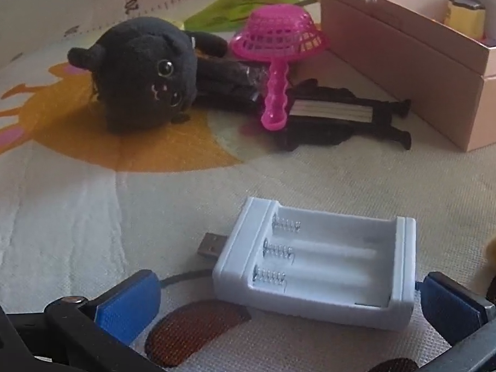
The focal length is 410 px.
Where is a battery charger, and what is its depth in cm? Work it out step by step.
Location: (320, 268)
Edge pixels: (221, 251), (414, 276)
Size in the image = sqrt((414 - 221)**2 + (276 - 251)**2) = 195 px
Actual size ~ 7.1 cm
Depth = focal length * actual size / size in the image = 410 * 7.1 / 195 = 14.9 cm
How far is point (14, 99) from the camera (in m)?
0.298
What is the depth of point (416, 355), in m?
0.136
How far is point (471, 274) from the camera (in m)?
0.165
